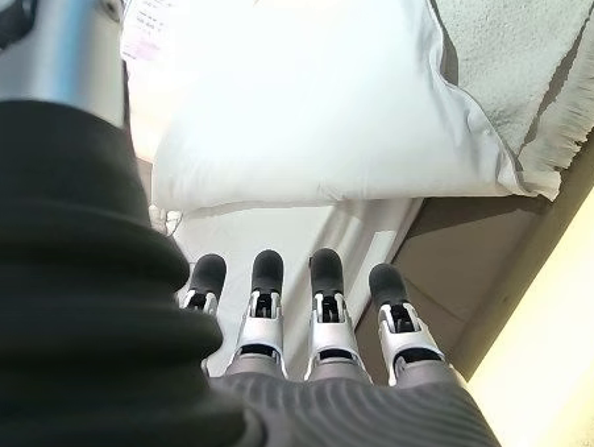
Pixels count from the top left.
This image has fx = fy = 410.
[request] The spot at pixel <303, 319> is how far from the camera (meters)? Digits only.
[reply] 0.75
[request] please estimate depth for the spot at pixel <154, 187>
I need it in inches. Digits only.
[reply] 57
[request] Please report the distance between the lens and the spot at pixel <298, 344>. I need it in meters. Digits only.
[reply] 0.76
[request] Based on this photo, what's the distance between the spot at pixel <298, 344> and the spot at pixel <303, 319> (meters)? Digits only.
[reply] 0.05
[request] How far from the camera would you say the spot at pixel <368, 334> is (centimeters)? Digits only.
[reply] 74
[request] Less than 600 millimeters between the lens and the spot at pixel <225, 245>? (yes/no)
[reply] no
